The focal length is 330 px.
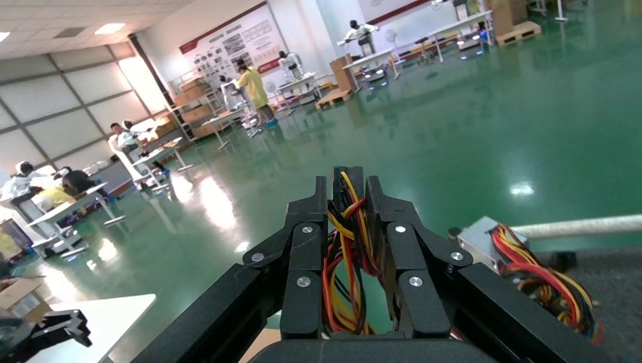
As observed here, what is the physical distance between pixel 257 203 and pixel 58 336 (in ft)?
11.309

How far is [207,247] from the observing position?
10.818 feet

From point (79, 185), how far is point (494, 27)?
766.5 centimetres

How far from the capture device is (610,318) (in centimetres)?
48.4

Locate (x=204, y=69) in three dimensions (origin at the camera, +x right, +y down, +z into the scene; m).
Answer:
(-2.761, -2.669, 7.635)

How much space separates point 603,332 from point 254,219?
3.201 m

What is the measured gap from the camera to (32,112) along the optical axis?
231.86 inches

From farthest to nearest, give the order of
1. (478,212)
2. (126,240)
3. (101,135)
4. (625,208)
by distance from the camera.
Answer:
1. (101,135)
2. (126,240)
3. (478,212)
4. (625,208)

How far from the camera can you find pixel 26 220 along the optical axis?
4.782 metres

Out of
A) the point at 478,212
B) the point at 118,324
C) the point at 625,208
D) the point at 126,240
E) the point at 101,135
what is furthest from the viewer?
the point at 101,135

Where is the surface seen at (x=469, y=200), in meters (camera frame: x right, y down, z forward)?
(1.079, 0.120, 2.446)

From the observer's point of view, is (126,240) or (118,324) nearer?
(118,324)

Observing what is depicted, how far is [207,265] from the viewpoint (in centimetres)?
299.9

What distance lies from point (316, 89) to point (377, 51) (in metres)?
1.596

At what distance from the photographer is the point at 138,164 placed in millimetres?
6296

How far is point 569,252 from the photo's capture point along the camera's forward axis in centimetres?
40.4

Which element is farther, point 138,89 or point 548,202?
point 138,89

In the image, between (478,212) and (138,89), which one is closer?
(478,212)

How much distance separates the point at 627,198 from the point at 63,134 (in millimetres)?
8100

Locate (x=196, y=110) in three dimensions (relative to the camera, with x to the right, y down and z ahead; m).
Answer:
(-3.110, -1.828, 8.045)

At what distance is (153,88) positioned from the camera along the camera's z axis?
7.900 metres

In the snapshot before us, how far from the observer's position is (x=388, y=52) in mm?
6579

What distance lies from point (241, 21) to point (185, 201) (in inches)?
172.43
